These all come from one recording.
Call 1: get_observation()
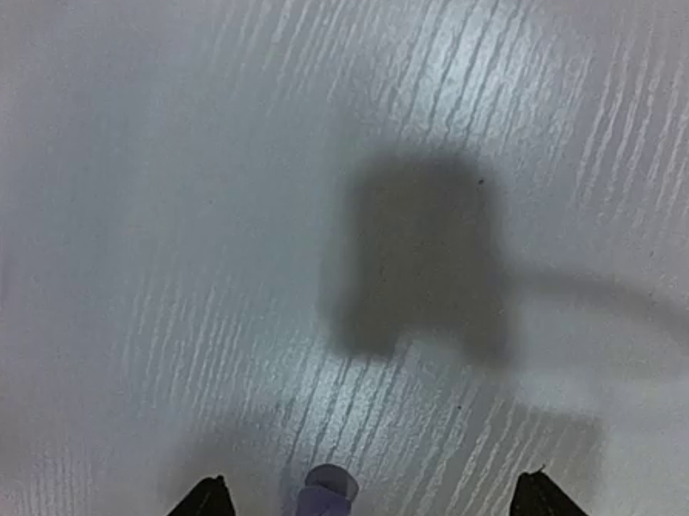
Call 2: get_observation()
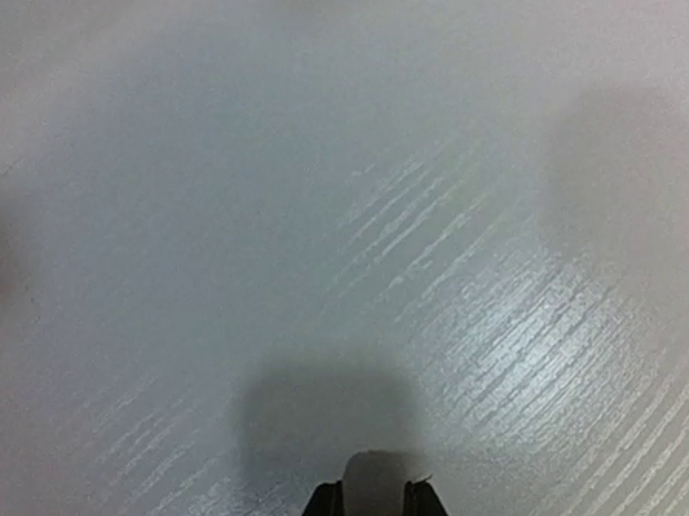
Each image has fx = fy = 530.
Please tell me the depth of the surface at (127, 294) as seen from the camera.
120mm
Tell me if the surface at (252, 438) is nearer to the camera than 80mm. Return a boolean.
false
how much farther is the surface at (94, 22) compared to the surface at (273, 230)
33mm
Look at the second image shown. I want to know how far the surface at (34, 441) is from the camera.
114mm
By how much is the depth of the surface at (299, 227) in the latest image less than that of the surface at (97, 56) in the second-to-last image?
24mm
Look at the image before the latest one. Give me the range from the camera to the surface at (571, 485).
140mm
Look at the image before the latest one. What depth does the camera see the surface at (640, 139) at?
118mm
